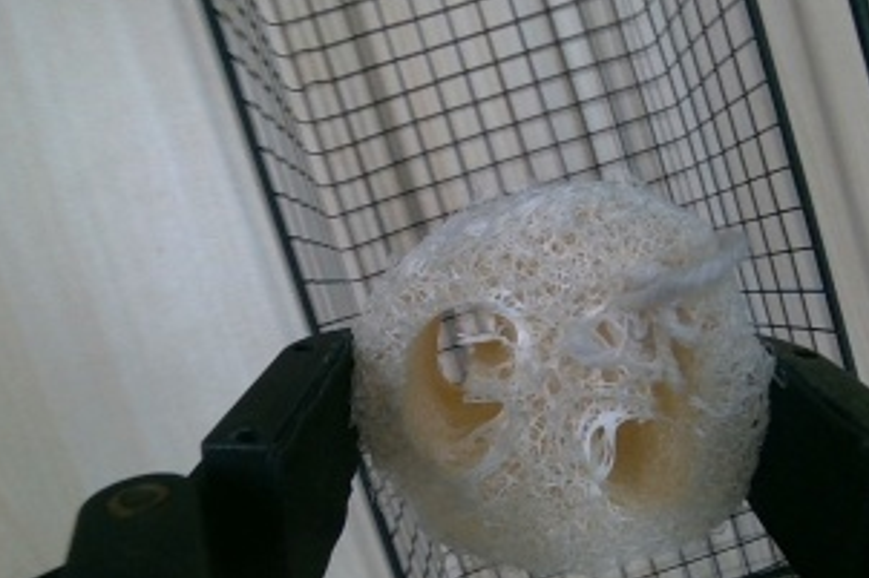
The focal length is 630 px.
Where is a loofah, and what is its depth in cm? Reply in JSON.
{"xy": [565, 360], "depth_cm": 7.5}
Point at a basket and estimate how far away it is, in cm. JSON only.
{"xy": [444, 93], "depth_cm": 24.9}
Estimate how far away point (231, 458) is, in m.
0.065
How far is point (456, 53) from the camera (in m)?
0.248
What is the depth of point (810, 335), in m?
0.259
